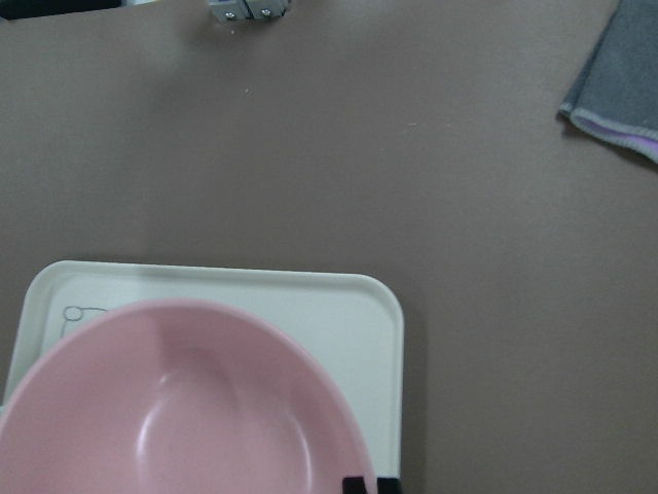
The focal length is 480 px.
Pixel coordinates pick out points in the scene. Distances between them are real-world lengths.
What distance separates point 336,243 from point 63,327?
236 millimetres

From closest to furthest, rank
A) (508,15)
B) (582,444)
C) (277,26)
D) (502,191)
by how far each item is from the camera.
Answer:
(582,444), (502,191), (508,15), (277,26)

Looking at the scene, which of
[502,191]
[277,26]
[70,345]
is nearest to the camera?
[70,345]

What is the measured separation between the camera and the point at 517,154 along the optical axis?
0.347 m

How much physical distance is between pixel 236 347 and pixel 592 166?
275mm

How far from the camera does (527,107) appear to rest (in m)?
0.354

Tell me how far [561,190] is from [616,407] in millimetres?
146

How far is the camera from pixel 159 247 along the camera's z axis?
38.9 centimetres

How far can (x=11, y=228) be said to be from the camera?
0.425 m

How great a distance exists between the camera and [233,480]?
22.7cm

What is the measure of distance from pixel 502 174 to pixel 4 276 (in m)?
0.423

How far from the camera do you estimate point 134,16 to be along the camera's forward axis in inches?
17.83

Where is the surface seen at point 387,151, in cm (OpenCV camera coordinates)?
(4.4, -7.3, 36.8)

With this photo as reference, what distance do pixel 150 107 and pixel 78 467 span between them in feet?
1.035

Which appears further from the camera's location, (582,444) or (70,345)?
(582,444)

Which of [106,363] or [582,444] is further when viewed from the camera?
[582,444]

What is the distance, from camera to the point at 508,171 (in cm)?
34.6

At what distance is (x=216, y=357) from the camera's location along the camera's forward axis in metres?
0.227

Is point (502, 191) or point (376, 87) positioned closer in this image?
point (502, 191)

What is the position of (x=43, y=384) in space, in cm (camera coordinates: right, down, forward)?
(-11.5, 5.6, 19.0)

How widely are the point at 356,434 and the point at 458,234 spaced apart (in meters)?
0.183

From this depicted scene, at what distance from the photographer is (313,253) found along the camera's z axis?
0.361 metres

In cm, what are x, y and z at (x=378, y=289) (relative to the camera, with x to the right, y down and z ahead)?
(3.4, 3.1, 33.7)
